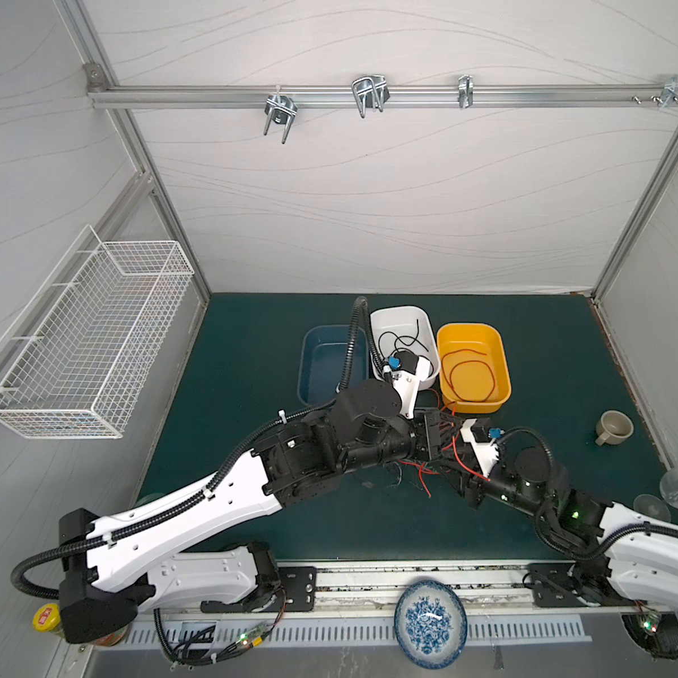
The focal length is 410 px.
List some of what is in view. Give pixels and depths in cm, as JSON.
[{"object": "red cable in yellow bin", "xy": [449, 376], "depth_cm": 105.0}, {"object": "beige mug", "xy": [613, 427], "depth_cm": 95.5}, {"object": "clear glass jar", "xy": [677, 490], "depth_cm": 72.2}]
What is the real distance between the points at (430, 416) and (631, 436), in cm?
60.7
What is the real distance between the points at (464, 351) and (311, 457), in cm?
70.8
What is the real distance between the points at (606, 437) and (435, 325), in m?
0.462
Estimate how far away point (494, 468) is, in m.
0.695
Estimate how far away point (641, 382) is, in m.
1.096
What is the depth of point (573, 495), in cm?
64.7
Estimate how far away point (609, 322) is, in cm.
124.2
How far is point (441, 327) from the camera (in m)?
1.069
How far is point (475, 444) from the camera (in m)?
0.679
